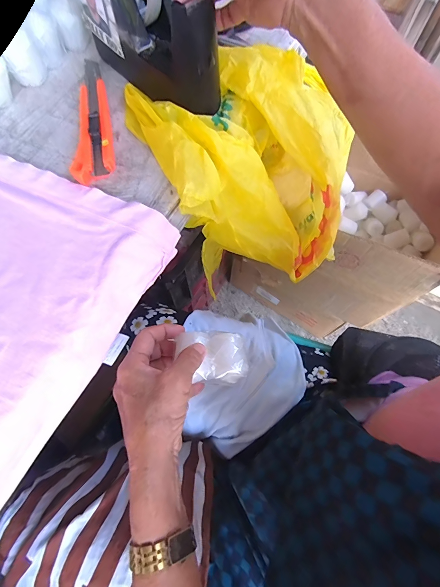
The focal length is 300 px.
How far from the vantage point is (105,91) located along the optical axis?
34.5cm

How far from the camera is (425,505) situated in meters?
0.161

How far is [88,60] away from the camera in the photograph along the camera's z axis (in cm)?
36.2

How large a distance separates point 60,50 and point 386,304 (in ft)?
2.175

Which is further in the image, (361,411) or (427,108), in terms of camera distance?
(361,411)

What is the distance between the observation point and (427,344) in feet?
1.365

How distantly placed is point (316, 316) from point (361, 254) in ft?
1.222

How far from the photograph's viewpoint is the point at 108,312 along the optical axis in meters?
0.275

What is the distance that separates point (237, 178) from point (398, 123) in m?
0.151

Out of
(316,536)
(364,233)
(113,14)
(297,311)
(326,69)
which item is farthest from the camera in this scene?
(297,311)

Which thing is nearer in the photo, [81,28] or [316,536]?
[316,536]

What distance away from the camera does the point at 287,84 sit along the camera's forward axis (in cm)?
34.6

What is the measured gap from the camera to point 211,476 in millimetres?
386

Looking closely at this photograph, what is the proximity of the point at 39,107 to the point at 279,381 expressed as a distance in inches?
17.10

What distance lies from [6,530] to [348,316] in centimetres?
73.3

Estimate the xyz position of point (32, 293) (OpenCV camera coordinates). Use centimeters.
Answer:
(-16.4, 0.0, 26.5)

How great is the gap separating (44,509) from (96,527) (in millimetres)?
67

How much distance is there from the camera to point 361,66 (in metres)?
0.232

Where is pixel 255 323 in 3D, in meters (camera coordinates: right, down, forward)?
(0.056, 0.047, 0.478)

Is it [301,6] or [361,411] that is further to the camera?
[361,411]

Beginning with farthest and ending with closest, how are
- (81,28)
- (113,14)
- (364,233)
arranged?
(364,233), (81,28), (113,14)

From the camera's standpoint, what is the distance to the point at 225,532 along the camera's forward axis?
0.339 m

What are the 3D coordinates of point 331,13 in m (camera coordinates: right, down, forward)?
(0.080, -0.202, 0.219)
